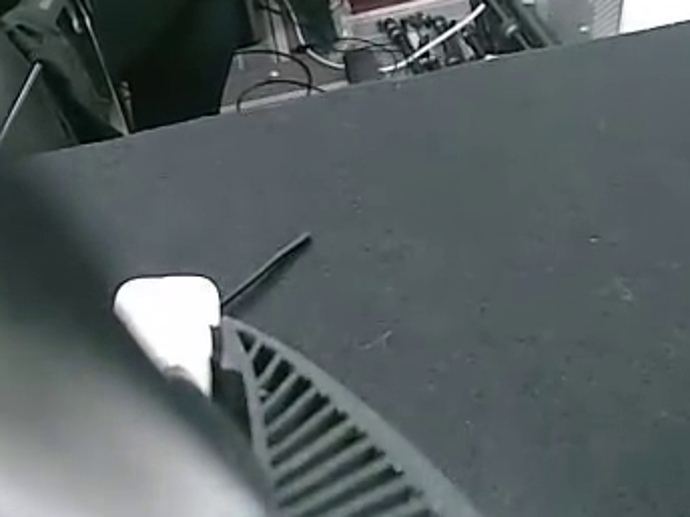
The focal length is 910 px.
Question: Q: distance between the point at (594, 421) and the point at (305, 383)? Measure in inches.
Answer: ~7.2 inches

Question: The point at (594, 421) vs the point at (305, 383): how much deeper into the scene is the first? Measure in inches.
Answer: ~6.5 inches

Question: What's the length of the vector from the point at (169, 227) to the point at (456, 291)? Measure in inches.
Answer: ~4.4 inches

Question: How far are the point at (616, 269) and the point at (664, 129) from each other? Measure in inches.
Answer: ~2.6 inches

